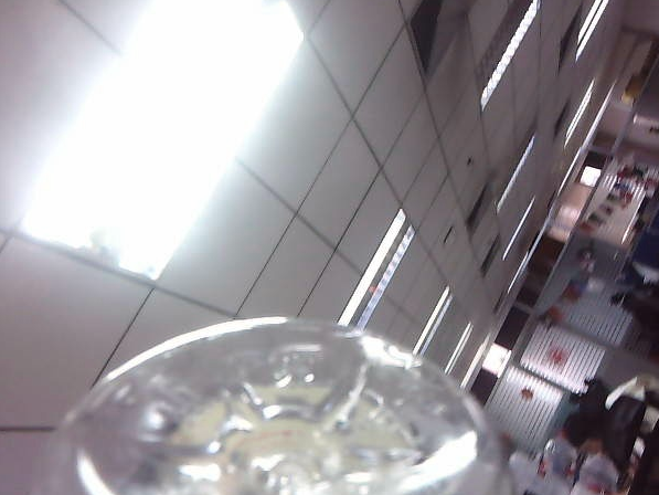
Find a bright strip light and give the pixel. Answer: (157, 122)
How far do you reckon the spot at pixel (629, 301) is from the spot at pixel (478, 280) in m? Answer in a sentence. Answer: The estimated distance from the spot at pixel (478, 280) to the spot at pixel (629, 301) is 1.8 metres.
